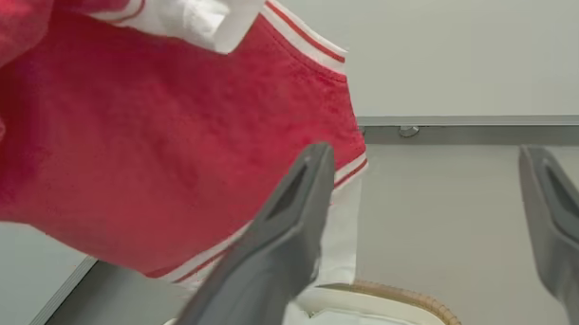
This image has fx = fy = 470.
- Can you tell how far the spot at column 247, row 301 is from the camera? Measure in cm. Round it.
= 8
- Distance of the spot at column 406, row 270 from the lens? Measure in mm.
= 633
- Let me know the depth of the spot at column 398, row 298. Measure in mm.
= 446
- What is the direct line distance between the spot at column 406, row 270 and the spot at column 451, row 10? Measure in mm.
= 368
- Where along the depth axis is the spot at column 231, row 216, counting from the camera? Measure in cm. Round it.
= 30
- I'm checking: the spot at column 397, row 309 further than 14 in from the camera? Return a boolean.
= True
